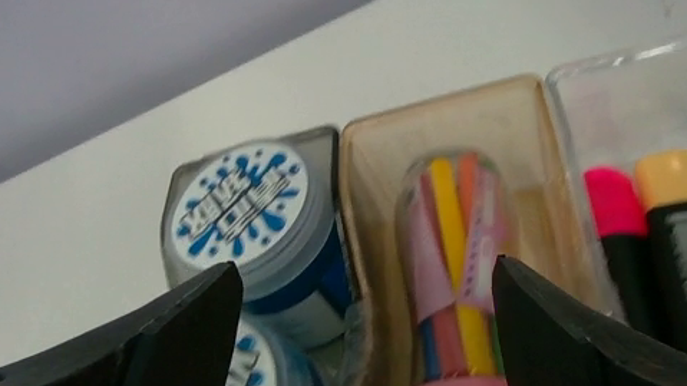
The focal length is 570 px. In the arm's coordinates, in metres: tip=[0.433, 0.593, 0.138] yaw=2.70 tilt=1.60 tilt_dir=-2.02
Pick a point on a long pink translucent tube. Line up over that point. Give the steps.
Long pink translucent tube: at (453, 326)
Going straight down, the gripper lands at: (412, 356)
Gap right in the image ≈ 0.016 m
Gap up in the image ≈ 0.004 m
Image right, in the arm's axes = (cos(yaw), sin(yaw)) = (cos(2.70), sin(2.70)) = (-0.904, 0.427)
Image up, in the arm's axes = (-sin(yaw), cos(yaw)) = (-0.427, -0.904)
Move = gap right * image right + gap up * image up = 0.016 * (-0.904, 0.427) + 0.004 * (-0.427, -0.904) = (-0.016, 0.003) m
Target = tip + move = (0.433, 0.593) + (-0.016, 0.003) = (0.417, 0.596) m
Length of the move = sqrt((-0.016)^2 + 0.003^2) = 0.016 m
Lined up to begin with (within 0.02 m)? 0.016 < 0.02, so yes
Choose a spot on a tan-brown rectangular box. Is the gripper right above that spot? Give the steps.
Tan-brown rectangular box: at (534, 211)
Going straight down, the gripper lands at: (412, 356)
Gap right in the image ≈ 0.050 m
Gap up in the image ≈ 0.074 m
Image right, in the arm's axes = (cos(yaw), sin(yaw)) = (cos(2.70), sin(2.70)) = (-0.904, 0.427)
Image up, in the arm's axes = (-sin(yaw), cos(yaw)) = (-0.427, -0.904)
Move = gap right * image right + gap up * image up = 0.050 * (-0.904, 0.427) + 0.074 * (-0.427, -0.904) = (-0.077, -0.046) m
Target = tip + move = (0.433, 0.593) + (-0.077, -0.046) = (0.356, 0.547) m
Length of the move = sqrt((-0.077)^2 + (-0.046)^2) = 0.090 m
Lined up (within 0.02 m)? 0.090 >= 0.02, so no
